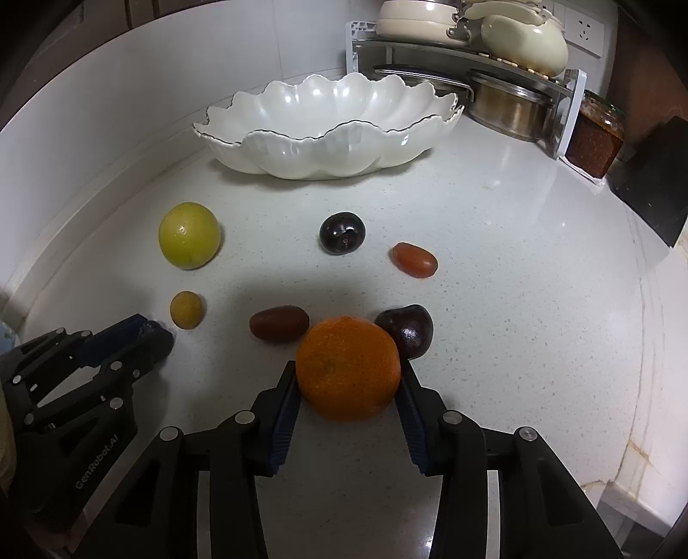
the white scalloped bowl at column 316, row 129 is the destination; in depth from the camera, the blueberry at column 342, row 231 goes farther
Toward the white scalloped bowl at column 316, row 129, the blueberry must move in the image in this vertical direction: up.
